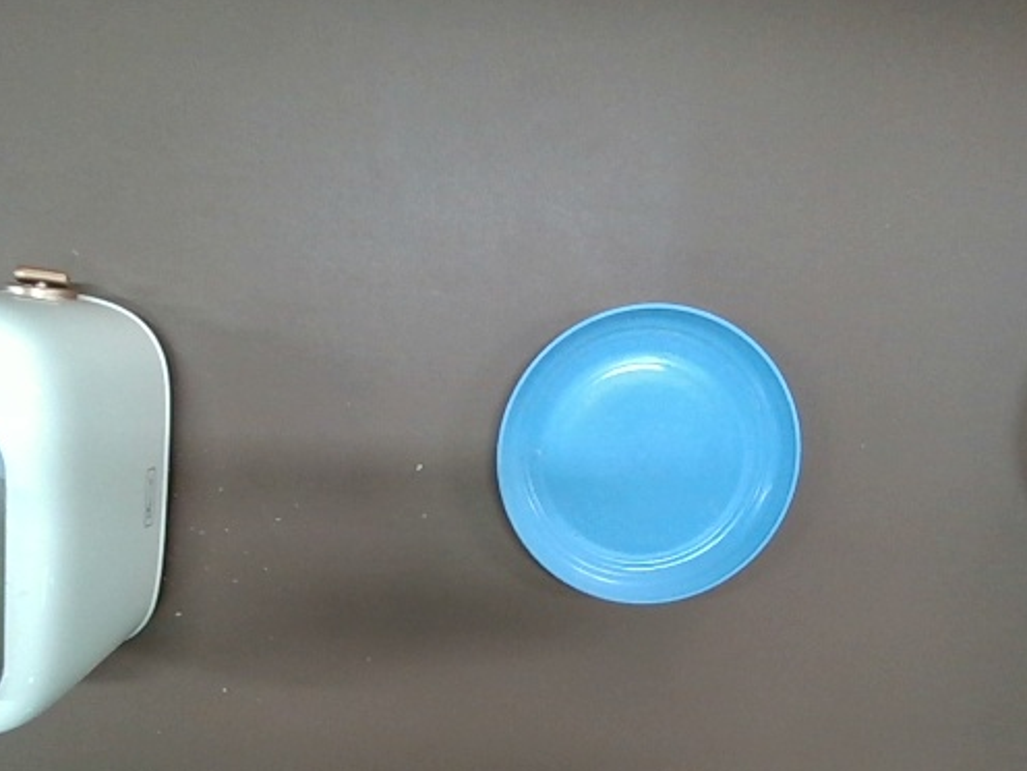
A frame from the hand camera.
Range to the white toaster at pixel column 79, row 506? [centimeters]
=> Roughly 40.6 centimeters from the viewpoint.
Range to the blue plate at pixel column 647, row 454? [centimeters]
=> Roughly 54.0 centimeters from the viewpoint.
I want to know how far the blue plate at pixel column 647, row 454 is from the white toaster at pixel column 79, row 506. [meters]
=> Estimated: 0.345 meters.
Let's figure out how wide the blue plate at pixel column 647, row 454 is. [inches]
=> About 7.8 inches.
